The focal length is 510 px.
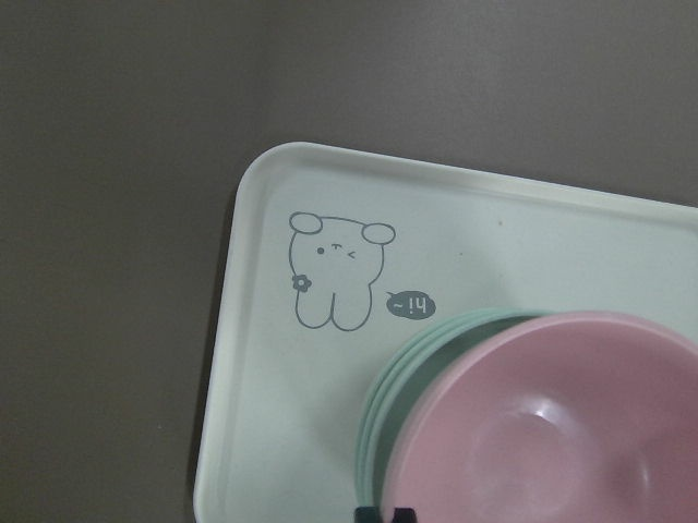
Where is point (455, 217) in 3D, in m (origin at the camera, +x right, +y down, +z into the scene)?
(0.061, -0.027, 0.291)

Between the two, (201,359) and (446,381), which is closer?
(446,381)

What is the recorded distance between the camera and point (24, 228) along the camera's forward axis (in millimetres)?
258

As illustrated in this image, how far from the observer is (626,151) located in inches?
12.23

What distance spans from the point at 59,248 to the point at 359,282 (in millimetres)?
157

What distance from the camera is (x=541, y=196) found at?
0.30m

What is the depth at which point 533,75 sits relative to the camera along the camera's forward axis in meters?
0.30

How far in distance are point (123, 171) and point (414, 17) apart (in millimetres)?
185

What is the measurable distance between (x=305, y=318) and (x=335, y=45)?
155 millimetres

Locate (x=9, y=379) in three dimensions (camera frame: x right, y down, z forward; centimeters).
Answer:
(-17.1, 5.8, 25.4)

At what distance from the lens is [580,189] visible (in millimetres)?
297

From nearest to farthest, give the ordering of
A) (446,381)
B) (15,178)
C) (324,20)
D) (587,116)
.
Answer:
1. (446,381)
2. (15,178)
3. (324,20)
4. (587,116)

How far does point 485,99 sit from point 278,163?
0.421ft

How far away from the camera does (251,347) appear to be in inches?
10.68

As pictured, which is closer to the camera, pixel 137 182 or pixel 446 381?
pixel 446 381

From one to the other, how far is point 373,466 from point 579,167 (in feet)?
0.70

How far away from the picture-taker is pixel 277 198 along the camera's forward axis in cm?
27.7

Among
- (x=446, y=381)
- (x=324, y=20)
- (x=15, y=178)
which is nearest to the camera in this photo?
(x=446, y=381)

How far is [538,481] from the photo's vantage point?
0.22 m

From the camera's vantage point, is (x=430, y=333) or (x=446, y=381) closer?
(x=446, y=381)

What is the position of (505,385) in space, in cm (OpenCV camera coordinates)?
(6.5, 5.1, 21.2)

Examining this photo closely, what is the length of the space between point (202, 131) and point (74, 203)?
0.247 feet

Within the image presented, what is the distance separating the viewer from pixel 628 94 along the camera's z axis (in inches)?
12.31
